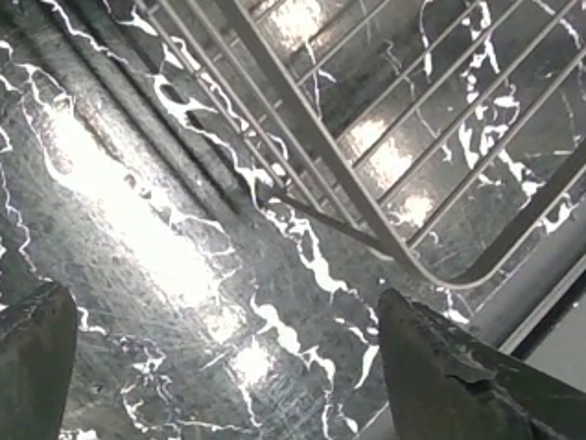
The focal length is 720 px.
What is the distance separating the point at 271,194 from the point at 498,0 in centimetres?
16.8

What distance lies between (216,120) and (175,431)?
135mm

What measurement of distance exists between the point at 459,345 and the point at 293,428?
0.234 meters

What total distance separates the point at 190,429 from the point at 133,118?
0.444ft

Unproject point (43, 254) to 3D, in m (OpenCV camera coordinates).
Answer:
(-0.098, 0.014, 0.276)

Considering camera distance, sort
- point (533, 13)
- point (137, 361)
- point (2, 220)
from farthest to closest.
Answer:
point (533, 13)
point (137, 361)
point (2, 220)

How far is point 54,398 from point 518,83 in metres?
0.329

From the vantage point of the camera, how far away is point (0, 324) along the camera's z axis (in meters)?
0.117

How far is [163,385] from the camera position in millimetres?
302

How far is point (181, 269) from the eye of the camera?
304mm

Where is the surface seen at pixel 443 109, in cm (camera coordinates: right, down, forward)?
(7.5, -5.6, 36.9)

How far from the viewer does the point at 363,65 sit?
34.4 cm

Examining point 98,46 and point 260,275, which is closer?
point 98,46

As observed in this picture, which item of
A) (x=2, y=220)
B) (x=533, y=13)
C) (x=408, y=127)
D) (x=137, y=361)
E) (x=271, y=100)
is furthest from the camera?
(x=533, y=13)

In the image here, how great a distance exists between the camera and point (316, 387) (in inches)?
13.33

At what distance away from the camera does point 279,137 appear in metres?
0.324

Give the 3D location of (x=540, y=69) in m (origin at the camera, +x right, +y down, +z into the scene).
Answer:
(0.134, -0.083, 0.401)

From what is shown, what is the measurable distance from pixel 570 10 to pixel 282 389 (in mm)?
264

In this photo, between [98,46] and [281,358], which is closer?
[98,46]

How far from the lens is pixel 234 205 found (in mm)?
315

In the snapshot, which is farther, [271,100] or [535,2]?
[535,2]

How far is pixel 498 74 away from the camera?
38.5 centimetres

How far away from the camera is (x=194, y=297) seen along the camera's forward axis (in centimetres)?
30.7
